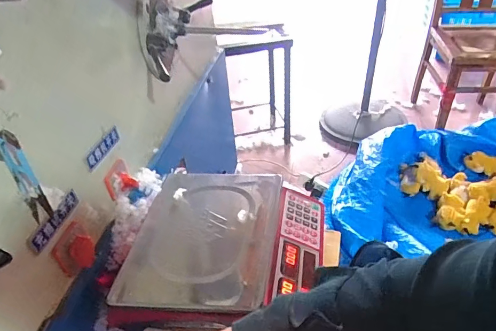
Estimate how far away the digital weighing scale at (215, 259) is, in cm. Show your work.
Endpoints: (123, 262), (322, 260)
True size ≈ 33.9 cm
Apparent size = √((322 - 123)² + (262 - 260)²) = 199 px
Focal length ≈ 390 px
Depth = focal length · true size / apparent size = 390 · 33.9 / 199 = 66.4 cm
